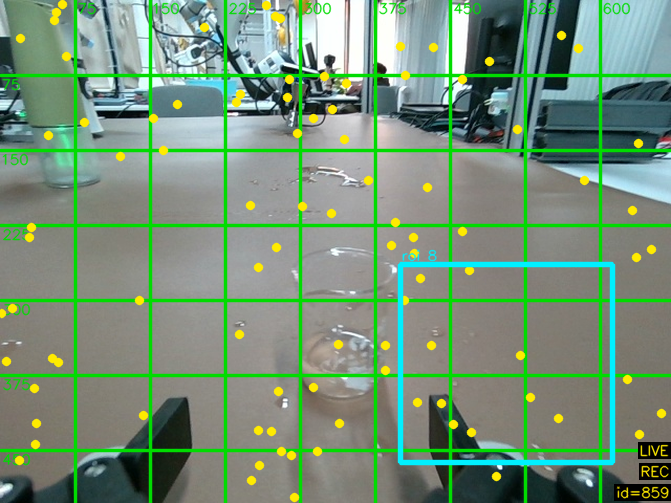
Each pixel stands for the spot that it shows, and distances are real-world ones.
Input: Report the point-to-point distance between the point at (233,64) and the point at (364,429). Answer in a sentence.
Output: I get 44.4 inches.
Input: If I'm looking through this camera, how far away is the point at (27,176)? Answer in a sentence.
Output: I'd estimate 25.5 inches.
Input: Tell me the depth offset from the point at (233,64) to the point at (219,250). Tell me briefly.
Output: About -28.5 inches.
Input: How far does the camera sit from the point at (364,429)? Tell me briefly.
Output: About 7.4 inches.
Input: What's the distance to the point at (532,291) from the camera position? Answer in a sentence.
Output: It's about 12.3 inches away.
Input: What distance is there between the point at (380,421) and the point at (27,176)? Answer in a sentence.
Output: My estimate is 28.4 inches.
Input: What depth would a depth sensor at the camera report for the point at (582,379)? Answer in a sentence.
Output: The depth is 8.7 inches.
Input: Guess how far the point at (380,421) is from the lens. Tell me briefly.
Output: 7.6 inches, roughly.
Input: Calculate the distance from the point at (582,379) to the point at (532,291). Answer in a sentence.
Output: The distance is about 4.0 inches.
